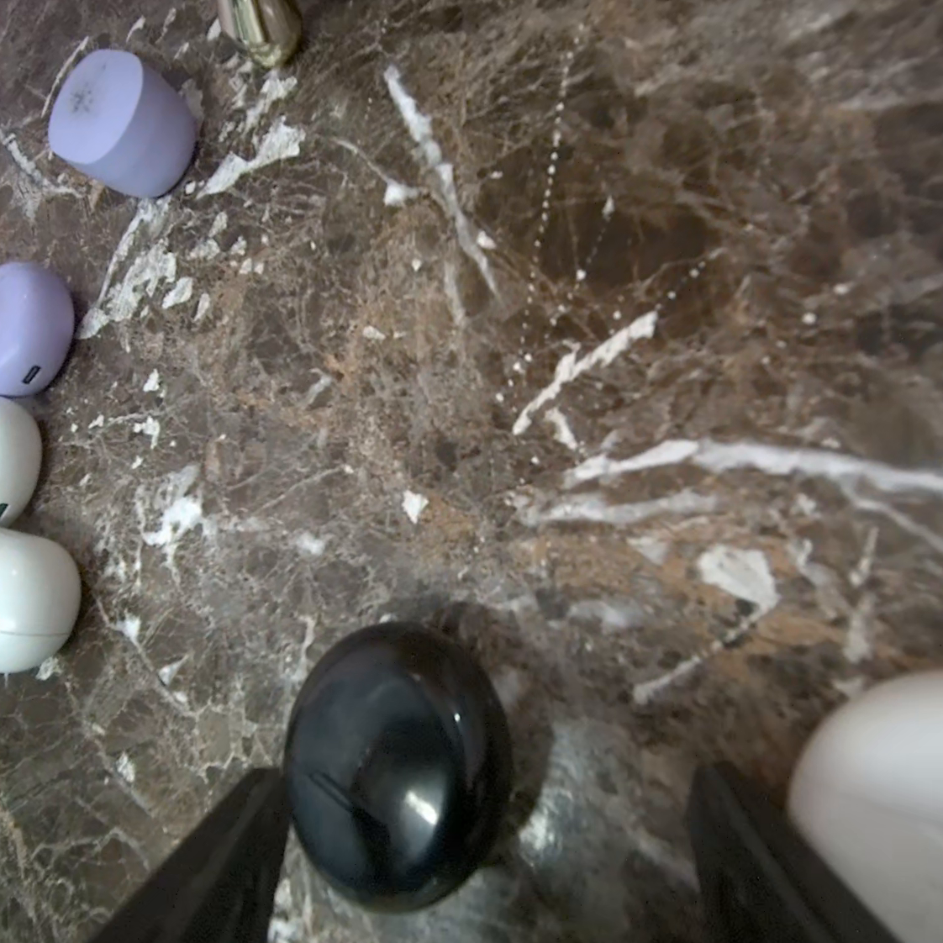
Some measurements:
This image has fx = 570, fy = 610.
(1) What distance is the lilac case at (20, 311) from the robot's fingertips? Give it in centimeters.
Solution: 22.8 cm
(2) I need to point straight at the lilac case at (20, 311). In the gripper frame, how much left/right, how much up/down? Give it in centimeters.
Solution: left by 16.9 cm, up by 4.7 cm
